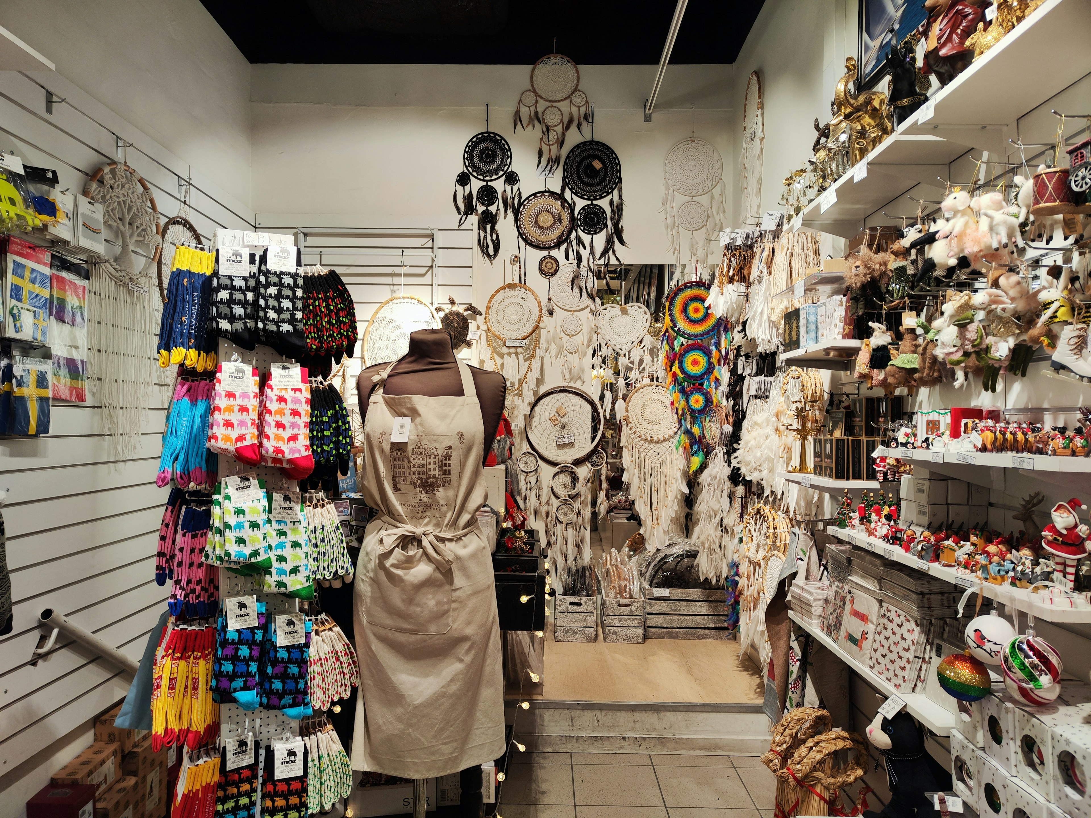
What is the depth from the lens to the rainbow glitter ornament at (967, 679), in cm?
156.1
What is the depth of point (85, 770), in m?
2.72
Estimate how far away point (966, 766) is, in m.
1.64
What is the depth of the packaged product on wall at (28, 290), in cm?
248.8
